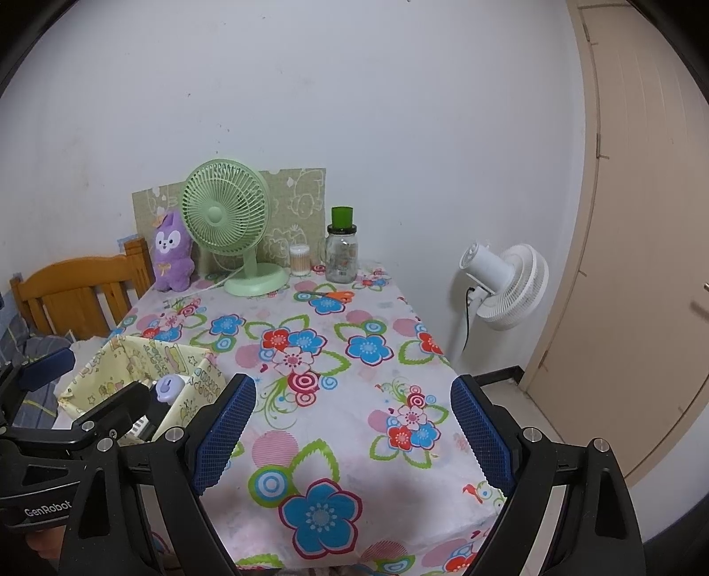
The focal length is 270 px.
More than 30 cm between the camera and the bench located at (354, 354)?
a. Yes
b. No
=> a.
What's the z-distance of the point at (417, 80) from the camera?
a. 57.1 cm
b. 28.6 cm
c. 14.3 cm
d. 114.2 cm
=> a.
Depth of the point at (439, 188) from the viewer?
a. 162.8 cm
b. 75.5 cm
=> b.
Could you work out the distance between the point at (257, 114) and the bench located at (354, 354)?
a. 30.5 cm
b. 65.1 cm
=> b.
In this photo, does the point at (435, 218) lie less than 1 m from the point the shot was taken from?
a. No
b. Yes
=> b.
